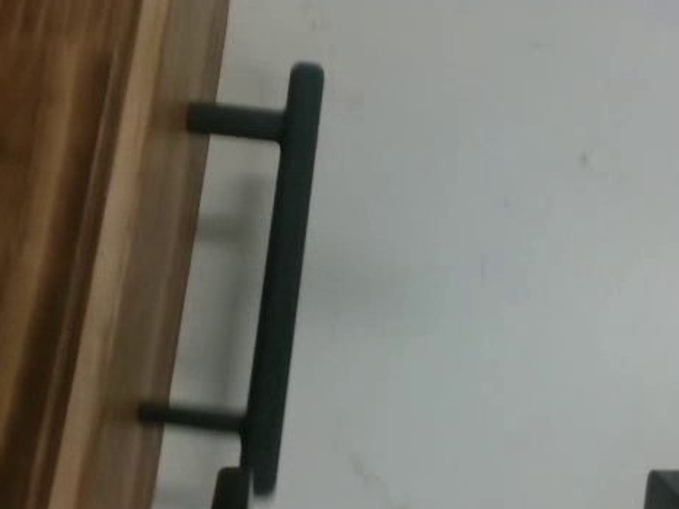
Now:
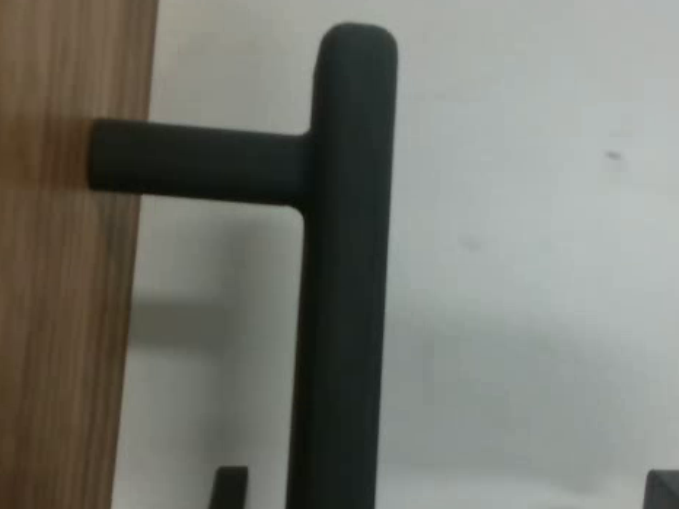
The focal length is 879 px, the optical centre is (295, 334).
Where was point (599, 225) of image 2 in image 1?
[593, 190]
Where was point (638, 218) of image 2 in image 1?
[616, 187]
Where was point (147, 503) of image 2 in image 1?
[337, 327]
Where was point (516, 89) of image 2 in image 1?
[548, 117]
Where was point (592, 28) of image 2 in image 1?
[590, 86]
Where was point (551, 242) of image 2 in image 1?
[566, 198]
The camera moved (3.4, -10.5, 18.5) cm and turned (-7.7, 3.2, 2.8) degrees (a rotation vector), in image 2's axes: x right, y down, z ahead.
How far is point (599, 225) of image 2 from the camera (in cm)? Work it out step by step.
In image 1: (593, 190)
Lens distortion: small
With the camera's turn undone = (593, 190) rotated by (7.7, -3.2, -2.8) degrees = (538, 55)
Parallax in y = 55 - 225 = -170 px
Pixels from centre = 55 - 334 = -279 px
Depth = (focal length * move down - pixels from centre * move ahead) / parallax = (879 * (-10.5) - (-279) * 18.5) / (-170) = (-9229.5 - (-5161.5)) / (-170) = -4068 / (-170) = 23.9 cm
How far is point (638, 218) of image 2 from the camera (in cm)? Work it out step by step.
In image 1: (616, 187)
Lens distortion: small
With the camera's turn undone = (616, 187) rotated by (7.7, -3.2, -2.8) degrees = (560, 51)
Parallax in y = 51 - 218 = -167 px
Pixels from centre = 51 - 334 = -283 px
Depth = (focal length * move down - pixels from centre * move ahead) / parallax = (879 * (-10.5) - (-283) * 18.5) / (-167) = (-9229.5 - (-5235.5)) / (-167) = -3994 / (-167) = 23.9 cm
